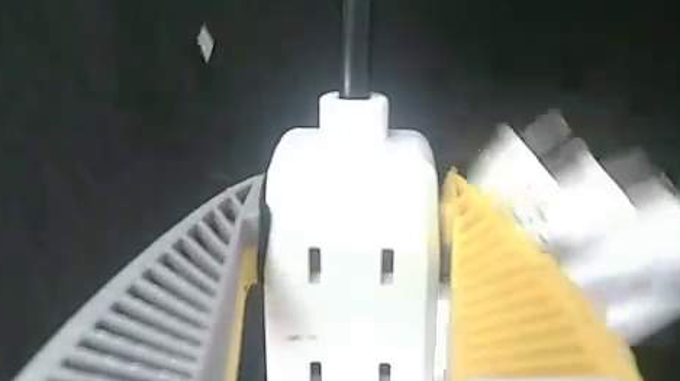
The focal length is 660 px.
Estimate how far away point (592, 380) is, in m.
0.078
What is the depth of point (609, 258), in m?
0.188
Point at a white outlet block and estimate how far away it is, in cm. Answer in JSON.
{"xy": [353, 183], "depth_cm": 12.0}
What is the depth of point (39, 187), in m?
0.217
